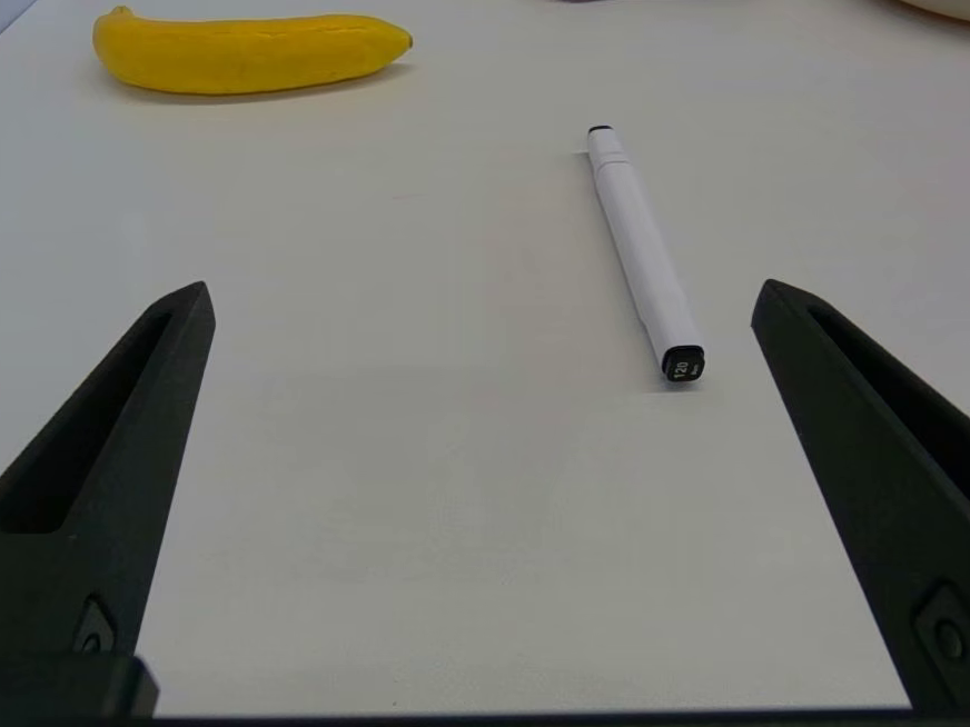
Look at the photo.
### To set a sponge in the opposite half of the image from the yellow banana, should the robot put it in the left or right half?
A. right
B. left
A

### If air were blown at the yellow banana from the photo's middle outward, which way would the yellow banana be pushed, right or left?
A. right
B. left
B

